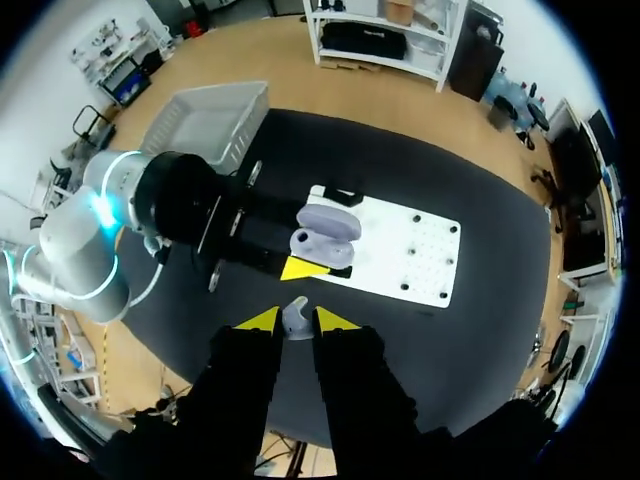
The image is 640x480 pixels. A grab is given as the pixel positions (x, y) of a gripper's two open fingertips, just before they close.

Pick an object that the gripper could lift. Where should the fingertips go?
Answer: [[340, 210], [345, 190]]

